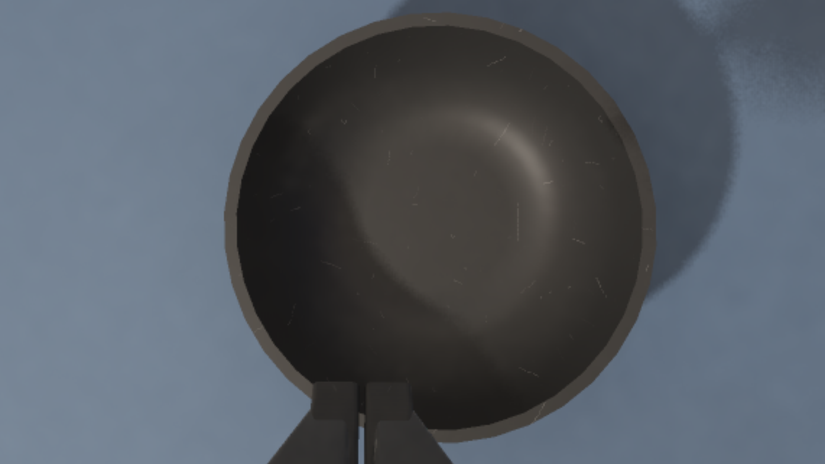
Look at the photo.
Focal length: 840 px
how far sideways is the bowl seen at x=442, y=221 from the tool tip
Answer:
Right 0.020 meters
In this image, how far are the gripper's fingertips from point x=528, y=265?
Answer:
0.099 meters
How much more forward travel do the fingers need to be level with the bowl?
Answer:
0.092 meters
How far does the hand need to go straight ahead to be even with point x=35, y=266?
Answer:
0.101 meters
